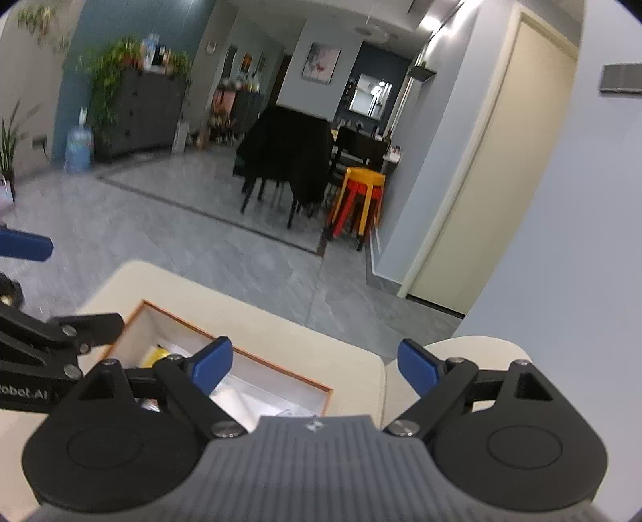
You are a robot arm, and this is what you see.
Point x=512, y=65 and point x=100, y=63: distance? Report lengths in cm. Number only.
307.8
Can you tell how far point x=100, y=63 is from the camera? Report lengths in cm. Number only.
160.8
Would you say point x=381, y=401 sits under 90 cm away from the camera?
yes
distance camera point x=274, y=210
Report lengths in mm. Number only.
2472
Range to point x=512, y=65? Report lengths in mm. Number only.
1153
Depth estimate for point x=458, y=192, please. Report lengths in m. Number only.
1.557
